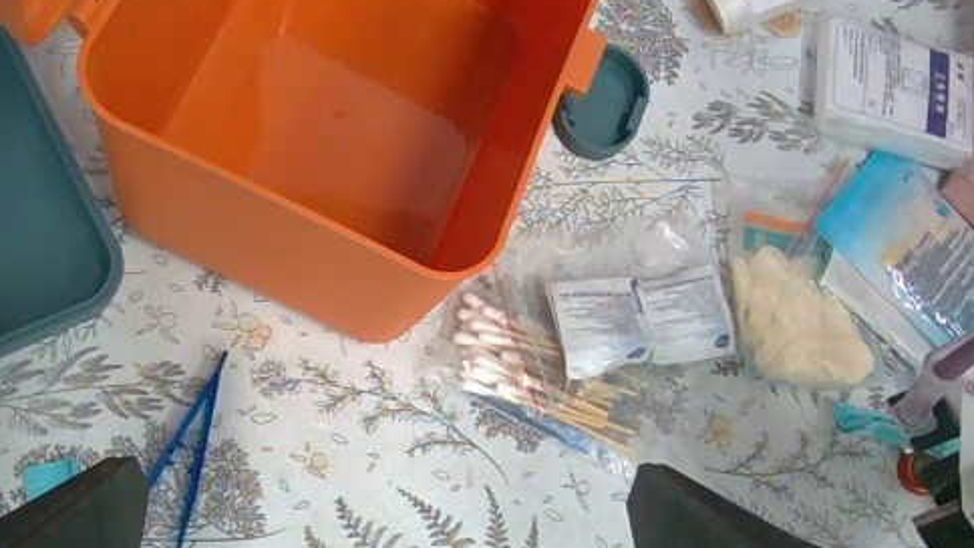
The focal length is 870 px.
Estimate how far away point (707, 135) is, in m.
0.488
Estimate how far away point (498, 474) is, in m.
0.418
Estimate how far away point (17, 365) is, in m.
0.376
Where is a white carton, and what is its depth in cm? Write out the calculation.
Location: (894, 89)
Endpoints: (879, 150), (910, 41)
Apparent size = √((910 - 879)² + (150 - 41)²) = 113 px
Physical size ≈ 6.9 cm
Depth = focal length · physical size / apparent size = 870 · 6.9 / 113 = 53.1 cm
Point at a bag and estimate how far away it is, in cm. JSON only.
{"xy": [793, 321], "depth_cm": 46.2}
